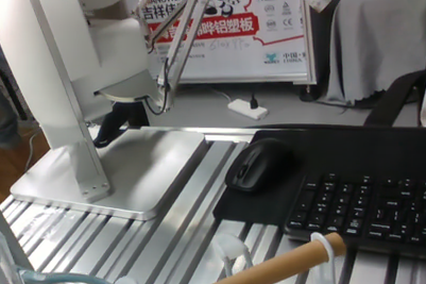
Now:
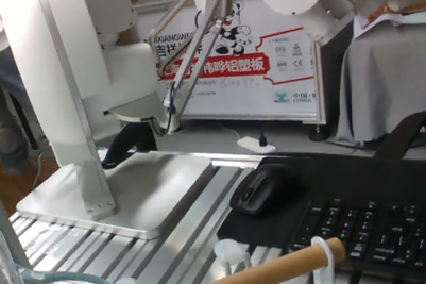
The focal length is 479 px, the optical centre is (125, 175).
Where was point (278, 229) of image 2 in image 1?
[274, 205]
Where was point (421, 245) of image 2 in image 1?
[416, 219]
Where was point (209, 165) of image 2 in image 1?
[203, 140]
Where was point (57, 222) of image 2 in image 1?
[53, 205]
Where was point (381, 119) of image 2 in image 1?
[372, 77]
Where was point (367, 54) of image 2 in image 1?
[357, 11]
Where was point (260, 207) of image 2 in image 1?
[256, 184]
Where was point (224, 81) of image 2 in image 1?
[213, 43]
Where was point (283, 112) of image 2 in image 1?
[273, 73]
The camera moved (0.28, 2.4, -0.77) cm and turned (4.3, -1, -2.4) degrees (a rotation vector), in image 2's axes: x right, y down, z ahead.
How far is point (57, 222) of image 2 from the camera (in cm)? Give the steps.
Match in image 1: (53, 205)
Lens distortion: small
With the camera's turn undone = (53, 205) rotated by (-4.3, 1, 2.4) degrees = (59, 238)
Parallax in y = 238 - 222 = 16 px
Pixels from centre = 238 - 175 = 63 px
Depth = (focal length * move down - pixels from centre * move ahead) / parallax = (479 * 2.4 - 63 * (-0.77)) / 16 = (1149.6 - (-48.51)) / 16 = 1198.11 / 16 = 74.9 cm
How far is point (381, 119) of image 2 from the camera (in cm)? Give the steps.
Match in image 1: (372, 77)
Lens distortion: small
With the camera's turn undone = (372, 77) rotated by (-4.3, 1, 2.4) degrees = (383, 124)
Parallax in y = 124 - 119 = 5 px, too small to triangulate
Depth by eye ~ 214.0 cm
